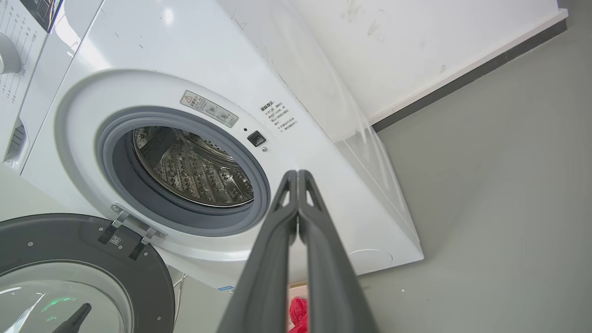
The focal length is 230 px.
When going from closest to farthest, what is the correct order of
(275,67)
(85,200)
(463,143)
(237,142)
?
(275,67), (237,142), (85,200), (463,143)

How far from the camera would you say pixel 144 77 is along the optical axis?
310mm

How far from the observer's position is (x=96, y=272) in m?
0.457

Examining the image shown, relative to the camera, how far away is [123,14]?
249 millimetres

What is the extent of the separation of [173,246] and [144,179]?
19.4 cm

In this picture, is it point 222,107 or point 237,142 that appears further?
point 237,142

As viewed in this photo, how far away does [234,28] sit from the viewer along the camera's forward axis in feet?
0.818

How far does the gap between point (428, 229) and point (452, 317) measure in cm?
20.1

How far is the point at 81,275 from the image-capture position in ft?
1.439

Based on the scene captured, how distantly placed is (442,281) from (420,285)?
0.155 feet

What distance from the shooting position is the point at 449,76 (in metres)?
0.790

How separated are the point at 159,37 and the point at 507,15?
3.132ft

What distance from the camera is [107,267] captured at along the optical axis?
0.474 meters

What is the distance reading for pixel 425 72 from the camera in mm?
801

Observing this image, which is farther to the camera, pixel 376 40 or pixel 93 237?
pixel 376 40

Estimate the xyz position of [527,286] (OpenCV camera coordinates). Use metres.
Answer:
(0.421, 0.222, 0.385)

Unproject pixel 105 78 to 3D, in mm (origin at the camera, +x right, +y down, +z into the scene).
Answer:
(-268, -121, 314)

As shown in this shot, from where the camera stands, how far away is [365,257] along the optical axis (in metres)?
0.522

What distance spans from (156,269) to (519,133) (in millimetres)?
980

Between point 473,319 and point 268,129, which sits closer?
point 268,129

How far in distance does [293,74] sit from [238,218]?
357 millimetres

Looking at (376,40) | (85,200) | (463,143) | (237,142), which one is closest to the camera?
(237,142)

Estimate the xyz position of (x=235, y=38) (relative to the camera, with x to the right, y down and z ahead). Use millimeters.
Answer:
(-67, -141, 255)
